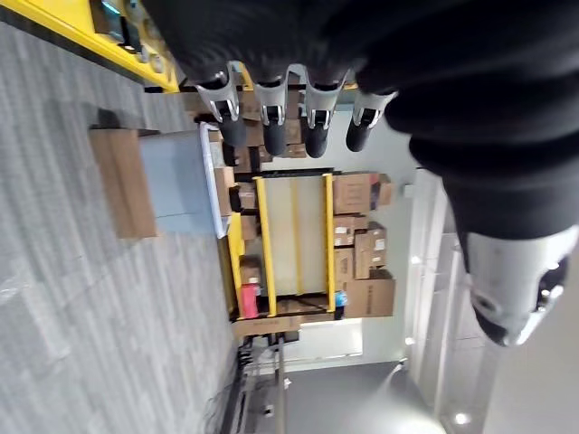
[request] closer one? point (139, 139) / point (541, 184)
A: point (139, 139) B: point (541, 184)
[reply] B
[request] What margin of depth does point (154, 89) have over point (539, 287)?
A: 2.590 meters B: 0.736 meters C: 1.380 meters
[reply] C
[request] How far away does point (349, 210) sit from the point where this was shot?
A: 4.759 meters B: 2.823 meters C: 8.022 meters
[reply] B
